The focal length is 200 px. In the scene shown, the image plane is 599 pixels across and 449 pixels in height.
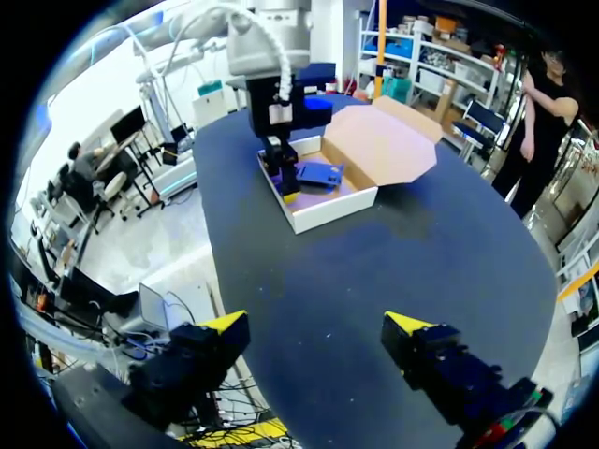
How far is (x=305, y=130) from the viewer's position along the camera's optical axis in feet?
1.626

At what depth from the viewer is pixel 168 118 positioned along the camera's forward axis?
1.237m

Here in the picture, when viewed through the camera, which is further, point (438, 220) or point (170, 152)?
point (170, 152)

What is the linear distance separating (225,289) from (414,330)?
24.0 centimetres

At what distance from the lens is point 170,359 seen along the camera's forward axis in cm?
4.8

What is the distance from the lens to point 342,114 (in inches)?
14.76

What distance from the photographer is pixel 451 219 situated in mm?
308

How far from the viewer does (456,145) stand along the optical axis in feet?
6.009

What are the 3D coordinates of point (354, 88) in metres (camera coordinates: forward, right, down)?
(2.732, 0.747, -2.772)

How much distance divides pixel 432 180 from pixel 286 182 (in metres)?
0.335

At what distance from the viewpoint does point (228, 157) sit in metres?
0.432

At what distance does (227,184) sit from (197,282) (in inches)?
32.70

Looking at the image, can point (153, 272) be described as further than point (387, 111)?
Yes

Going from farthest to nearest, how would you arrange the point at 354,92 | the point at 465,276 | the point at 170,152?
the point at 354,92 > the point at 170,152 > the point at 465,276

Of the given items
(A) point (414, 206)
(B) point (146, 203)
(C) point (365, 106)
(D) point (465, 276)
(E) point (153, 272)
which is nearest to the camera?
(D) point (465, 276)

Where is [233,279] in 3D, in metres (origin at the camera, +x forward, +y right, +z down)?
(0.253, -0.111, 0.054)

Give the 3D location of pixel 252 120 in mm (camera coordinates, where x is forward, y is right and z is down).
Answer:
(196, -73, -144)

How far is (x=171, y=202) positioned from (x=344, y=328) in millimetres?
1920

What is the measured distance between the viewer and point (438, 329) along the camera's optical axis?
0.066 meters

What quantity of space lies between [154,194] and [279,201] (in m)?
2.043

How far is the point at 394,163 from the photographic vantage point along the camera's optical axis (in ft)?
0.931

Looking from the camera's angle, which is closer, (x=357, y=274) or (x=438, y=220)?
(x=357, y=274)

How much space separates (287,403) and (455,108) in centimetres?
291.8
